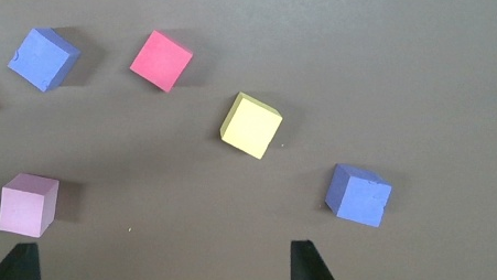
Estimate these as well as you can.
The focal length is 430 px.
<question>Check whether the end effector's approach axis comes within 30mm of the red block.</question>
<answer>No.</answer>
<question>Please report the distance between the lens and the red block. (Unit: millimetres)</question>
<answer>545</answer>
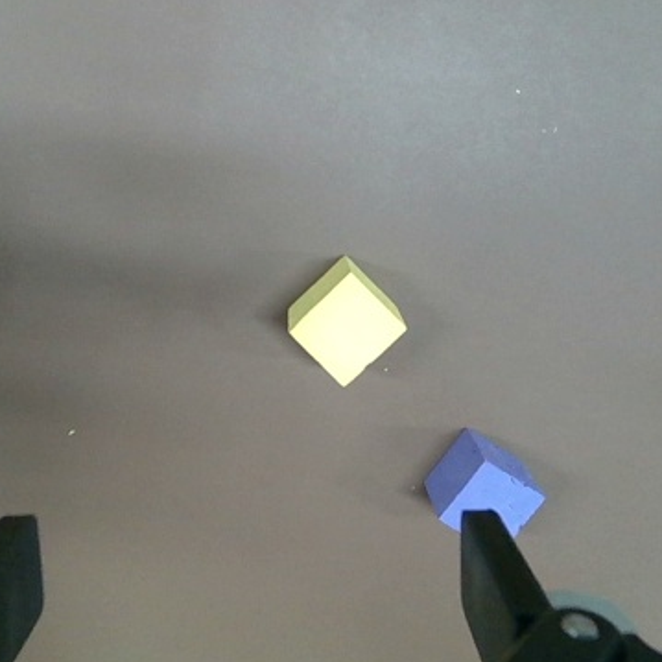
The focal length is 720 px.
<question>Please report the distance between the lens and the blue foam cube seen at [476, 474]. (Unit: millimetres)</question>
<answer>528</answer>
